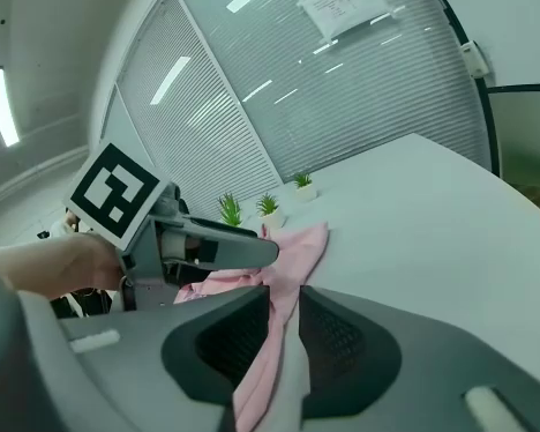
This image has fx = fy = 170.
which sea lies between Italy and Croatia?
The Adriatic Sea lies between Italy and Croatia.
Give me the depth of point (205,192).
1.303 m.
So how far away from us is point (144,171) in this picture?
0.115 m.
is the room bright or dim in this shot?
It's bright, with white overhead lights showing.
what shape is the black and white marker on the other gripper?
It's a square.
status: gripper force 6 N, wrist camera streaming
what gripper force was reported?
6 N
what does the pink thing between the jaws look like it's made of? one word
Fabric
